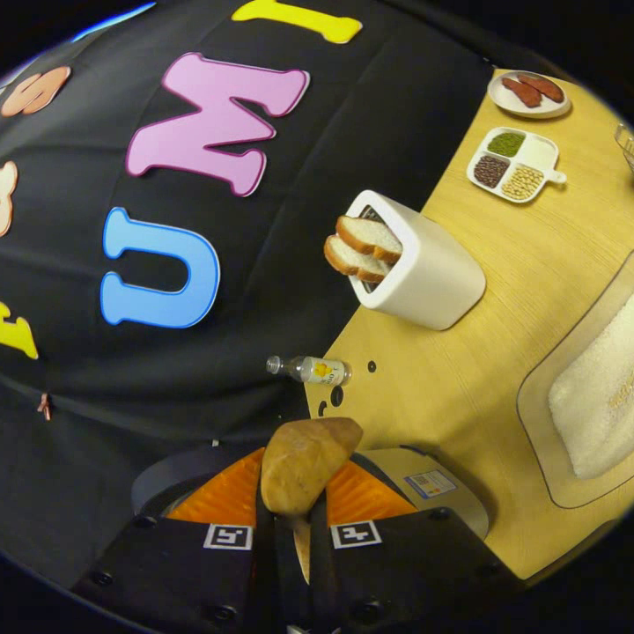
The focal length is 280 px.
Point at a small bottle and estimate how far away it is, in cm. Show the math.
Position in the image: (306, 368)
Edge pixels: (266, 364), (350, 374)
Apparent size = √((350 − 266)² + (374 − 364)²) = 85 px
Real size ≈ 20.0 cm
Distance from the camera = focal length × real size ÷ apparent size = 280 × 20.0 ÷ 85 = 65.9 cm
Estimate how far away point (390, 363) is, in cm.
54.3
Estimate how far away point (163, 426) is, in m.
0.766
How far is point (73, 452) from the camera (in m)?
0.699
